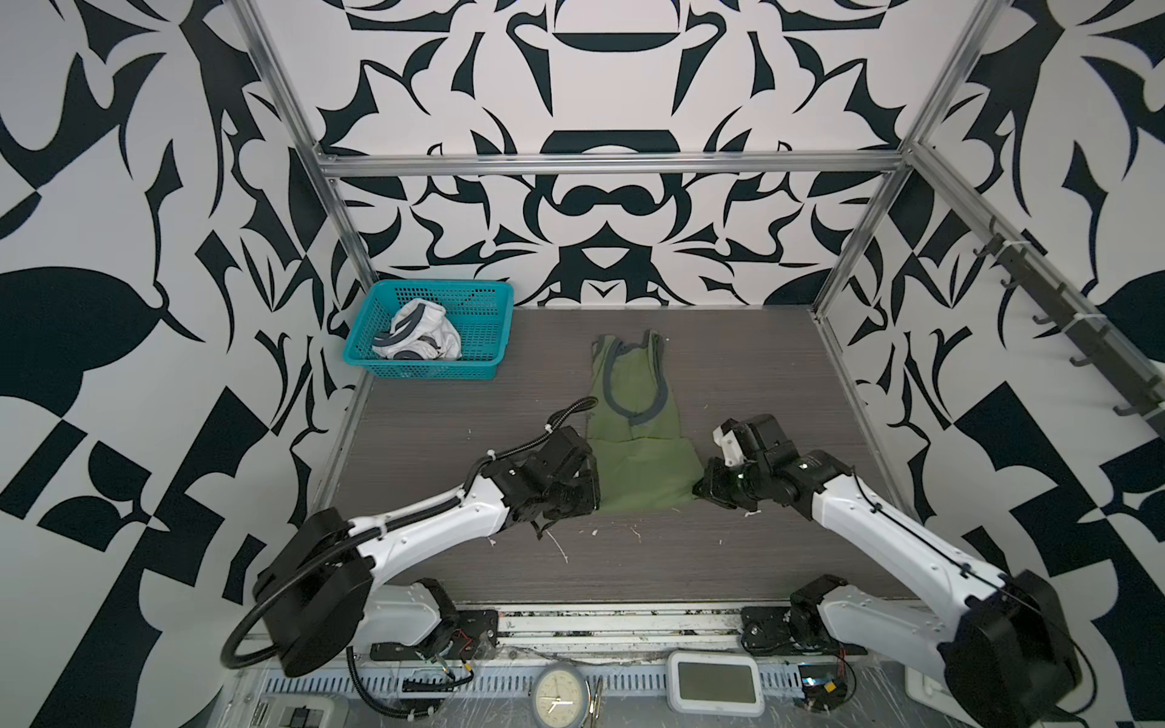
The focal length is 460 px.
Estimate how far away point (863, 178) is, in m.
1.01
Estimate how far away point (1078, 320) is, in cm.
59.6
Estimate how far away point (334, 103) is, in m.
0.88
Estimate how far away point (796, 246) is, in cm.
114.0
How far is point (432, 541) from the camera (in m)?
0.50
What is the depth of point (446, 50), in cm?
80.3
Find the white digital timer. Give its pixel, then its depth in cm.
(698, 684), 67.3 cm
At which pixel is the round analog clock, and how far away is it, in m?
(559, 691), 0.669 m
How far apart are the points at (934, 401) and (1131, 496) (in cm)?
32.5
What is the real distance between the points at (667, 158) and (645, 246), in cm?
25.2
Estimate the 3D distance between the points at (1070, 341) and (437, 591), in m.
0.93
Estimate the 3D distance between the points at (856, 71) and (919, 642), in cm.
90.6
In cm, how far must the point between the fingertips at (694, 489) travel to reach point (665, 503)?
5.9
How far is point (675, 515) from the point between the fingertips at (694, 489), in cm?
9.1
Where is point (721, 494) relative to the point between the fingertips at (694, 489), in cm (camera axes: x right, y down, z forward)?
1.8, -2.3, -10.3
